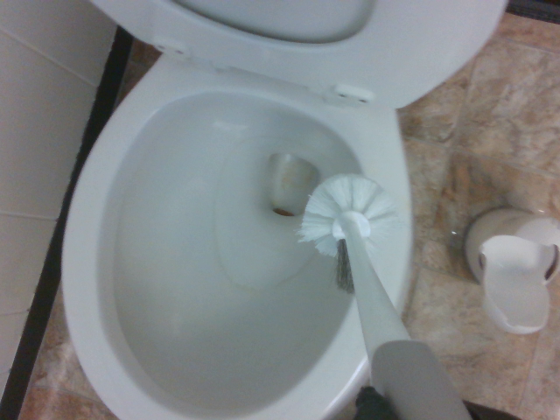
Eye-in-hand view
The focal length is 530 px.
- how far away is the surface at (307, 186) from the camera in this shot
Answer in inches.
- I'd estimate 32 in.
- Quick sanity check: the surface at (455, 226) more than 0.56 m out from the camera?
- Yes.
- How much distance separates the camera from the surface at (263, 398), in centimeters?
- 53 cm.
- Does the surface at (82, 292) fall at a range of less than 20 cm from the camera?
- No.
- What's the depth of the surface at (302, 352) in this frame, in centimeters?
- Roughly 56 cm.
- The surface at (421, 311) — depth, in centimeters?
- Around 86 cm.
